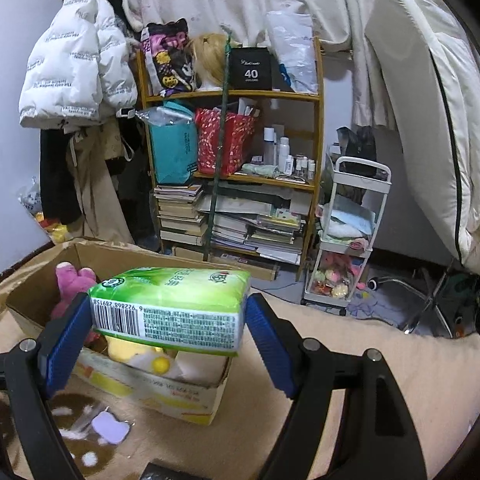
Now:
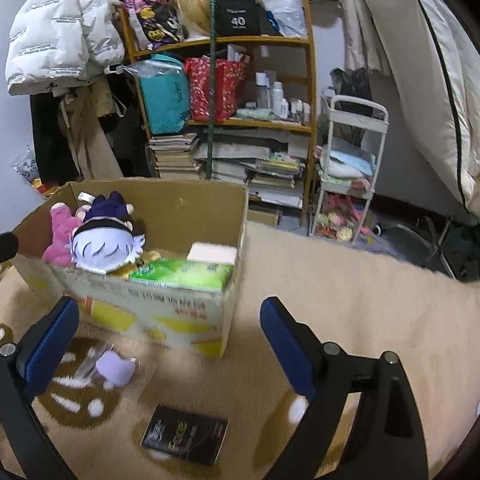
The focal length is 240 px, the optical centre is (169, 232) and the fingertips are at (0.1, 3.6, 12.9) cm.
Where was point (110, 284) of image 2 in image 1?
[112, 365]
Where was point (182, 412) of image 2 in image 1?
[171, 470]
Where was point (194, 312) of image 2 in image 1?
[188, 396]
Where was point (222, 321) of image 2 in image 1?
[213, 402]
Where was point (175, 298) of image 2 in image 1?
[173, 385]
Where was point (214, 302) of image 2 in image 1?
[207, 392]
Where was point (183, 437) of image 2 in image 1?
out of view
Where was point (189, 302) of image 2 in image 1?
[185, 389]
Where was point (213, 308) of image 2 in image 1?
[206, 396]
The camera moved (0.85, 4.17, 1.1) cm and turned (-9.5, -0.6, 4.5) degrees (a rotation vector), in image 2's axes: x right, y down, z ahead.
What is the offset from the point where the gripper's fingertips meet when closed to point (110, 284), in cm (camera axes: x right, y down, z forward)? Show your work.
Match in image 1: (112, 365)
Lens distortion: too large to triangulate
Estimated depth ≈ 16.9 cm
Right of the camera ≈ -4.3 cm
Down from the camera ≈ 3.8 cm
From the fingertips = (right, down, depth) − fingertips = (-4.3, 3.8, 16.9) − (0.1, 3.6, 12.9) = (-4.4, 0.2, 4.0) cm
Would the fingertips close on that exact spot? no
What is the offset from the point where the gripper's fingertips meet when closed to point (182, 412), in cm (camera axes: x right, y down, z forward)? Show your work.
Match in image 1: (171, 470)
Lens distortion: too large to triangulate
Estimated depth ≈ 15.9 cm
Right of the camera ≈ 1.1 cm
Down from the camera ≈ 15.0 cm
From the fingertips = (right, down, depth) − fingertips = (1.1, 15.0, 15.9) − (0.1, 3.6, 12.9) = (1.0, 11.4, 3.0) cm
Would the fingertips close on that exact spot? no
